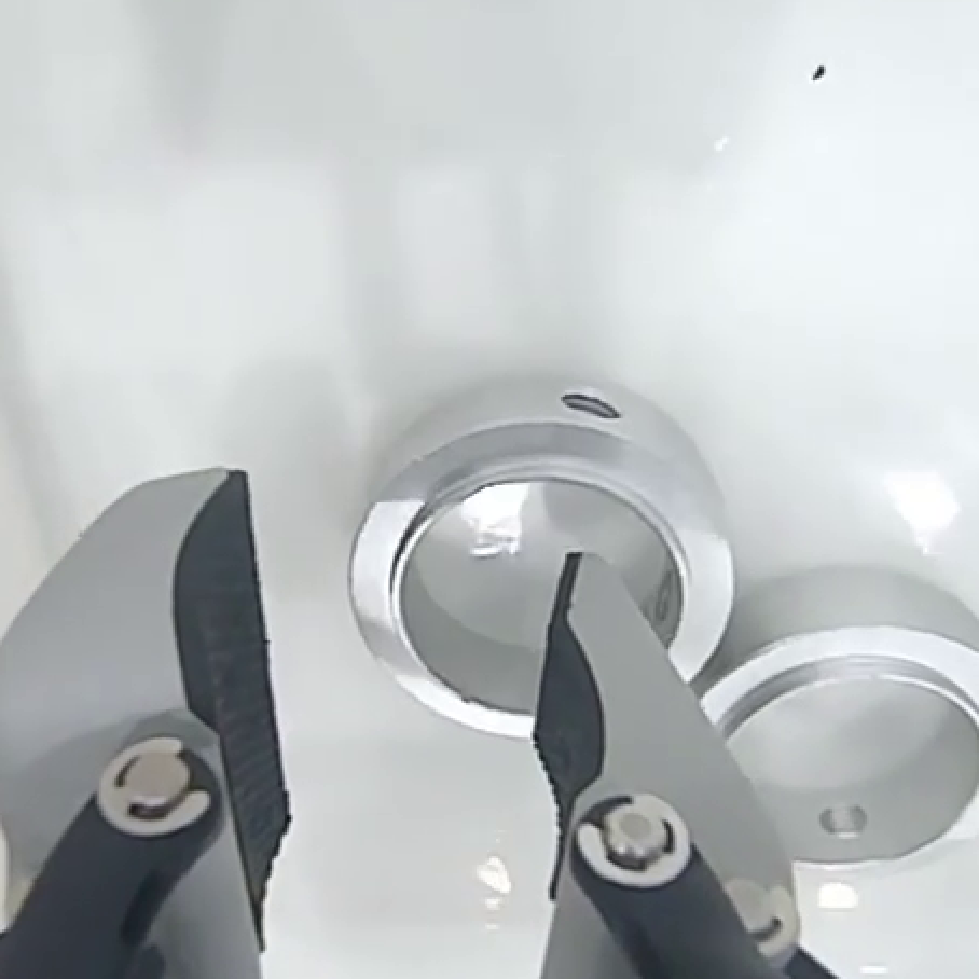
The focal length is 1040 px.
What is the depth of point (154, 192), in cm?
12.5
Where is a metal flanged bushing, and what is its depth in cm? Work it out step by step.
Pixel: (518, 479)
Endpoints: (357, 609), (716, 488)
Size in the image = √((716 − 357)² + (609 − 488)²) = 379 px
True size ≈ 4.7 cm
Distance from the camera = focal length × true size / size in the image = 1040 × 4.7 / 379 = 12.9 cm
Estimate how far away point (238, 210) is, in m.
0.125
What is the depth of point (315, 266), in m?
0.127
